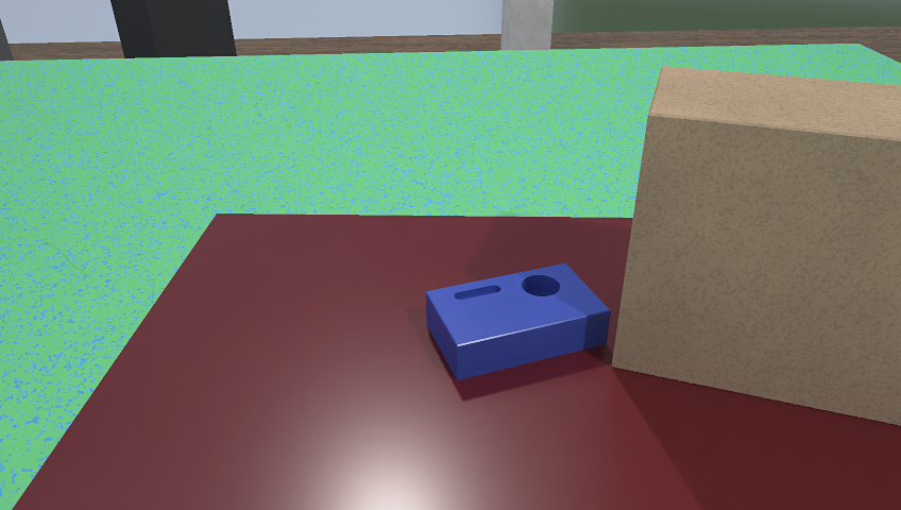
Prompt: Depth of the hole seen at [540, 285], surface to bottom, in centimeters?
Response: 0.9 centimetres.

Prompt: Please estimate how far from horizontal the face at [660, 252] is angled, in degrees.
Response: 90°.

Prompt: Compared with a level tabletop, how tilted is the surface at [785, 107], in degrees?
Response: 0°.

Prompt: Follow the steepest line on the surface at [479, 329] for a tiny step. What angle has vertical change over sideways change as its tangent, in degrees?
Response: 0°.

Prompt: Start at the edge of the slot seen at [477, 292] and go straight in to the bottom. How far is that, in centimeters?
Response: 0.4 centimetres.

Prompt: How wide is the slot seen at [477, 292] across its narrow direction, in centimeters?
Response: 0.6 centimetres.

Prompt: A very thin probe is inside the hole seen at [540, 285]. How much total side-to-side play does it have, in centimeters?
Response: 1.9 centimetres.

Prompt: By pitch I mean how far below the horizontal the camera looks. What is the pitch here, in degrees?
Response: 31°.

